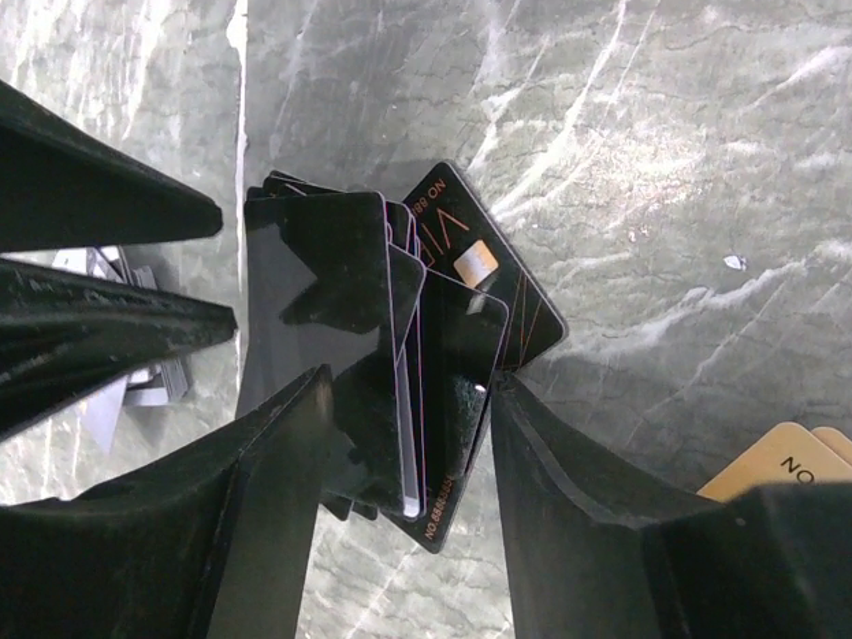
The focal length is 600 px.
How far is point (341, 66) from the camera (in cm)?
16.5
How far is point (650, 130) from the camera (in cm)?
12.2
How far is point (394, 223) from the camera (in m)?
0.15
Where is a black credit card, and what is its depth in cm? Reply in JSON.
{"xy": [467, 249], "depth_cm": 15.0}
